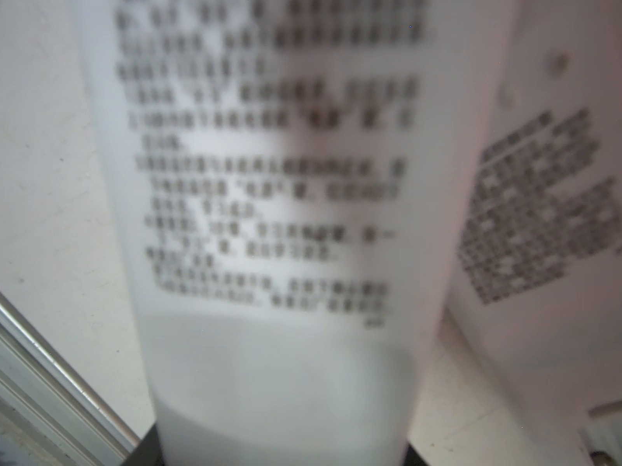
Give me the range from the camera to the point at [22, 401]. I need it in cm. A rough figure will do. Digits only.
13

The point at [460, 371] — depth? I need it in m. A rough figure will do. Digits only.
0.11

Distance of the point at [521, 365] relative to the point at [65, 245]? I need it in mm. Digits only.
160

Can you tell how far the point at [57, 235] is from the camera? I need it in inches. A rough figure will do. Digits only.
3

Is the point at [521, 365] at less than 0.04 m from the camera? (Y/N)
N

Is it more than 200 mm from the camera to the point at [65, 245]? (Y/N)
N

